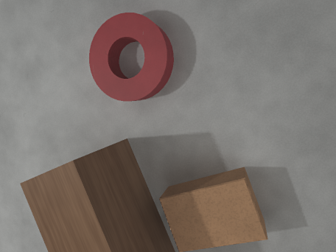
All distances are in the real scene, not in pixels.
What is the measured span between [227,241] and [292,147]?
3.24 inches

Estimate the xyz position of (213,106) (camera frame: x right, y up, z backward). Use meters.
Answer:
(0.035, 0.015, -0.189)

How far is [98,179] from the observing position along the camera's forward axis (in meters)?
0.16

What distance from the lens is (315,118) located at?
0.17 meters

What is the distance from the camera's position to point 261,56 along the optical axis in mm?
175

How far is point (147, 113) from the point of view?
0.20 meters

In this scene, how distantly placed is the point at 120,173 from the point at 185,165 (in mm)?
55

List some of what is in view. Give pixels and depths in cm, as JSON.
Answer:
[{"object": "block", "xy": [104, 228], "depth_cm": 14.6}, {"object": "box", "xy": [214, 211], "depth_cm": 17.2}]

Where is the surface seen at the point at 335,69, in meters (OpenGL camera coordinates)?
(0.110, 0.037, -0.164)

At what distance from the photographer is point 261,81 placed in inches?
6.97

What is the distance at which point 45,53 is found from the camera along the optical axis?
8.97 inches

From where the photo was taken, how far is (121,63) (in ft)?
0.68

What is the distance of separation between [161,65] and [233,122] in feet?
0.23

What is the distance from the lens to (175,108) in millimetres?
198
